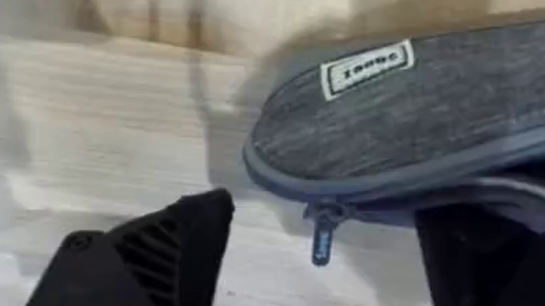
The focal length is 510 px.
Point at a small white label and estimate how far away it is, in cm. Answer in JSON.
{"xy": [346, 72], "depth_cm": 20.0}
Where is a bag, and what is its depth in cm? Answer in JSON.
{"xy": [399, 125], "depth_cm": 16.8}
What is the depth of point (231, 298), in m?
0.299
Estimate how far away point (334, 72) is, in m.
0.203
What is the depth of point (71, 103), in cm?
26.4
